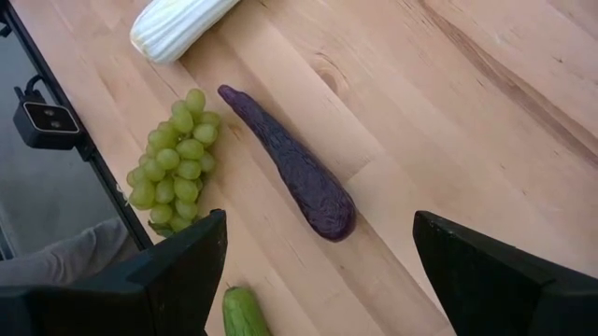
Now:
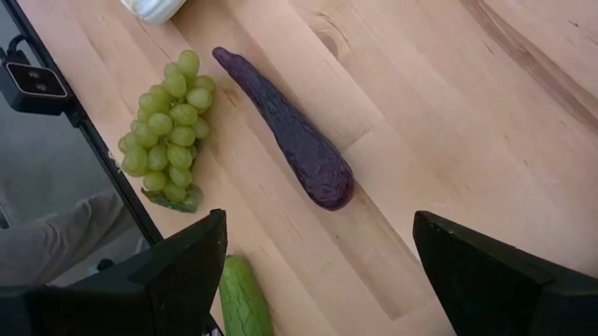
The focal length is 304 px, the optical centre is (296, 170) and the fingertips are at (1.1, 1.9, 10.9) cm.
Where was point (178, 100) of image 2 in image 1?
[185, 135]
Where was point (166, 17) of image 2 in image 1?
[174, 58]
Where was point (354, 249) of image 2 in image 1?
[359, 280]
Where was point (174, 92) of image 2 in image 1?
[181, 128]
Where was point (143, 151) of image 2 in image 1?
[151, 185]
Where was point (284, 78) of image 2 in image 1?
[287, 114]
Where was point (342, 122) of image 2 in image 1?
[343, 154]
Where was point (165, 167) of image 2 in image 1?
[172, 200]
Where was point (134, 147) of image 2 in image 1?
[142, 182]
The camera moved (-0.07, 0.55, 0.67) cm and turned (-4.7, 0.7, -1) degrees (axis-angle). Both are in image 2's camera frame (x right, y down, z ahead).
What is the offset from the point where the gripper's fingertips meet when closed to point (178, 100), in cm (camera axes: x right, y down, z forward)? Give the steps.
Match in image 1: (185, 135)
Lens distortion: small
With the camera's turn undone = (185, 135) rotated by (4.7, -0.7, 1) degrees = (180, 107)
Shift in y = 107 - 100 = 7 px, too small to triangulate
Estimated depth ≈ 25.3 cm
Right of the camera = (x - centre x) × depth / focal length = (178 - 296) × 25.3 / 304 = -9.8 cm
Down from the camera = (y - centre y) × depth / focal length = (100 - 170) × 25.3 / 304 = -5.8 cm
From the fingertips = (right, down, depth) - fingertips = (-9.8, -5.8, 25.3) - (1.1, 1.9, 10.9) = (-10.9, -7.7, 14.4) cm
If I closed now, would that point be between the fingertips? no
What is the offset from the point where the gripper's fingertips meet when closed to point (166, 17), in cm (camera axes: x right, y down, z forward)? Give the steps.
Match in image 1: (174, 58)
Lens distortion: small
With the camera's turn undone = (174, 58) rotated by (4.7, -0.7, 1) degrees = (168, 26)
Shift in y = 26 - 17 = 9 px, too small to triangulate
Estimated depth ≈ 26.8 cm
Right of the camera ≈ -11.6 cm
Down from the camera ≈ -13.7 cm
From the fingertips = (right, down, depth) - fingertips = (-11.6, -13.7, 26.8) - (1.1, 1.9, 10.9) = (-12.7, -15.6, 15.9) cm
If I closed now, would that point be between the fingertips? no
